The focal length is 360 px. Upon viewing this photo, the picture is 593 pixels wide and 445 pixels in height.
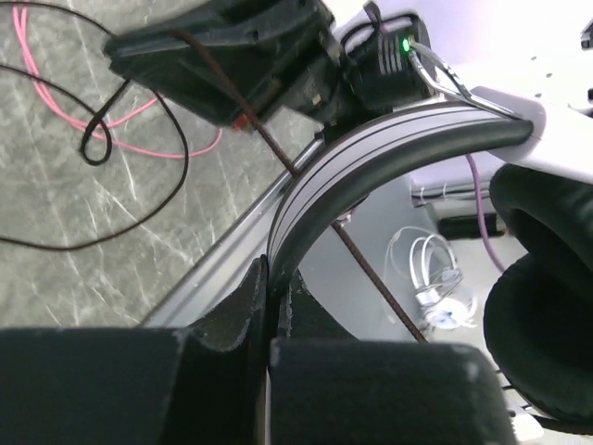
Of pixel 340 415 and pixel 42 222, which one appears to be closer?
pixel 340 415

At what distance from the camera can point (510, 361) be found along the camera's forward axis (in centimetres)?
17.0

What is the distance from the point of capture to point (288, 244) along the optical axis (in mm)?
108

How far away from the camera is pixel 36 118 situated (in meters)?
0.343

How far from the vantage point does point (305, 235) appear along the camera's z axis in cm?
10.4

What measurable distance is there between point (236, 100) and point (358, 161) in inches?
6.29

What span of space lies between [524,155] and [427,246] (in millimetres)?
821

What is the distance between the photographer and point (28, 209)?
0.331 metres

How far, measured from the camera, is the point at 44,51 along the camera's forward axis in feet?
1.160

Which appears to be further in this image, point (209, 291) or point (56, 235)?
point (209, 291)

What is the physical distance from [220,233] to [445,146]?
1.350 feet

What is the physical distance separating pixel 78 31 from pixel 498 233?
36.48 inches

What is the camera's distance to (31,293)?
0.327 metres

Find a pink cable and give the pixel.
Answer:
[138, 149]

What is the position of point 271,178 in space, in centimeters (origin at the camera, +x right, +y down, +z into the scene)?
(-3.6, -7.1, 55.9)

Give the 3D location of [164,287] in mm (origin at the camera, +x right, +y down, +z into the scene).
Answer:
(-151, 73, 418)

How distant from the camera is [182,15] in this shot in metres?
0.213

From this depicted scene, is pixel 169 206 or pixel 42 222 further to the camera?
pixel 169 206
